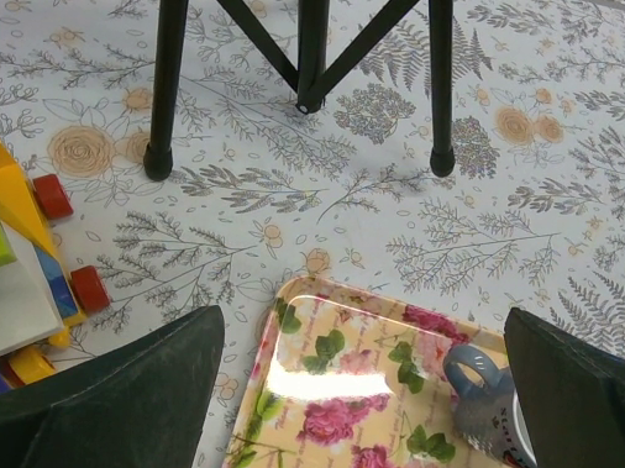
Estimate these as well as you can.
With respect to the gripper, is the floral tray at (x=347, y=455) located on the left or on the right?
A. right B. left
B.
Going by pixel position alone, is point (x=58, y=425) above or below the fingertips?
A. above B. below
B.
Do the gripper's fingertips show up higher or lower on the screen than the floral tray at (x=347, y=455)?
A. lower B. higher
B.
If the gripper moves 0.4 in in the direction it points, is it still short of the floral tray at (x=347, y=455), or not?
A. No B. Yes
B.
